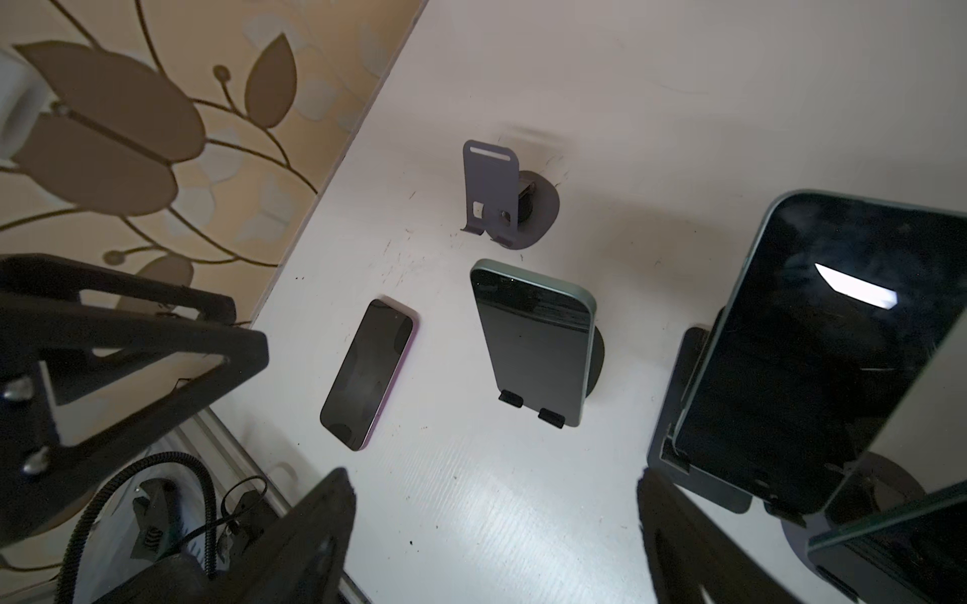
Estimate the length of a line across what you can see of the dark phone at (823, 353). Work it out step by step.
Physical span: about 14.6 cm
Edge pixels: (758, 495), (892, 203)
Apparent span = sqrt((892 - 758)^2 + (495 - 203)^2) = 321 px
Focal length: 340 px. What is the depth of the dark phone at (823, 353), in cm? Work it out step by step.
Depth = focal length * physical span / apparent span = 340 * 14.6 / 321 = 15.5 cm
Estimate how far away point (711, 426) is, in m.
0.186
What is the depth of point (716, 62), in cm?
33.6
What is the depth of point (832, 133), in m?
0.287
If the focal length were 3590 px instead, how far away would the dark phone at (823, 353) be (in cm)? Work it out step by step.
Depth = focal length * physical span / apparent span = 3590 * 14.6 / 321 = 163.3 cm
